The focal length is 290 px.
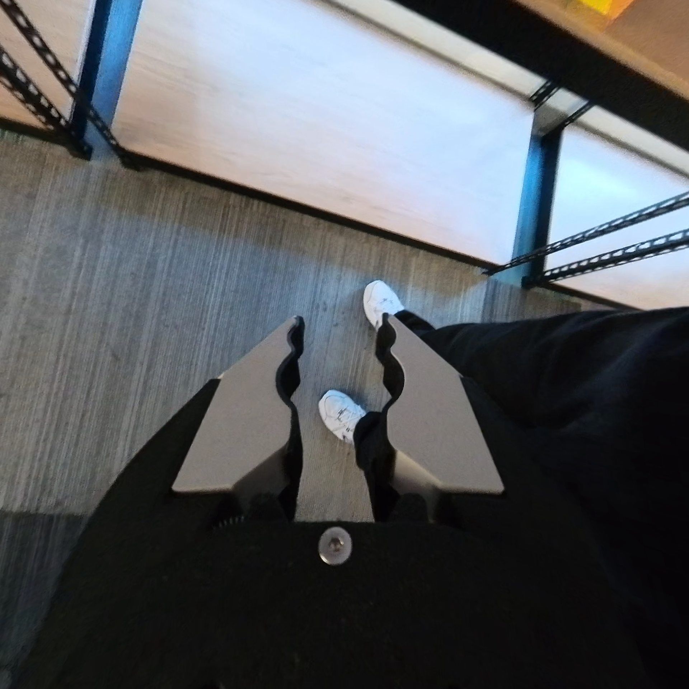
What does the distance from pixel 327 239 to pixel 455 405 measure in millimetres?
927

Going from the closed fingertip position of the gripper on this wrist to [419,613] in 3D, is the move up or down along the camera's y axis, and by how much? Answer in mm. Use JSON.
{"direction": "down", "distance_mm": 54}

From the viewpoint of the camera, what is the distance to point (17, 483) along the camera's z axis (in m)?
0.728

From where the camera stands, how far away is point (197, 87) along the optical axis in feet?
2.496

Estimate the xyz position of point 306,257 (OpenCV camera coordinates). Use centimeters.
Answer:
(-11.9, -27.6, 91.8)

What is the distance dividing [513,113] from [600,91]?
80.4cm

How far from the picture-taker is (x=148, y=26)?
734mm

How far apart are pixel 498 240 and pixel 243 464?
1.134 m

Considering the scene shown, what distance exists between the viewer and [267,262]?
88.8cm

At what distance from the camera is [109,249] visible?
78.7cm

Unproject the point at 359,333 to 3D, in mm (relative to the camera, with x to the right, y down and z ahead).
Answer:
(49, -35, 956)

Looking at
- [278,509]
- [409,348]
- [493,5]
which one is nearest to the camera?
[278,509]

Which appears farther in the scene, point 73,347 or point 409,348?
point 73,347

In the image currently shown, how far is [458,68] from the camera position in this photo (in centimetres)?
95.7

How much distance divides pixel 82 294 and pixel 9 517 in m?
0.585

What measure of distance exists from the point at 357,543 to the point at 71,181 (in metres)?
1.124

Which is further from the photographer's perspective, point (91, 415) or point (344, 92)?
point (344, 92)

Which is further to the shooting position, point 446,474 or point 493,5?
point 493,5

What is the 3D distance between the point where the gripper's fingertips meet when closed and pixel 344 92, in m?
1.020

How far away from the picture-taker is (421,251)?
1017 mm

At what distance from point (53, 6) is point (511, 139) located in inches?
51.77

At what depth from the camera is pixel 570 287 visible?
105.3cm

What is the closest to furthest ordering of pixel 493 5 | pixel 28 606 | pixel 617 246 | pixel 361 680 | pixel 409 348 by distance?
pixel 361 680 < pixel 409 348 < pixel 493 5 < pixel 28 606 < pixel 617 246

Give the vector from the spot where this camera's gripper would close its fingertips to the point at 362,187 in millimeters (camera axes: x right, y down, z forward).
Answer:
(54, -458, 716)

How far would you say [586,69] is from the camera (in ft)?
1.219

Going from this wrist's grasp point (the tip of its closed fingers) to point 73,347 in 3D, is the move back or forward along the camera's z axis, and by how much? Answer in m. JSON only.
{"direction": "forward", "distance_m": 0.610}

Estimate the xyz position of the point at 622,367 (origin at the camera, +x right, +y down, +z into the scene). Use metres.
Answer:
(0.229, 0.019, 0.238)
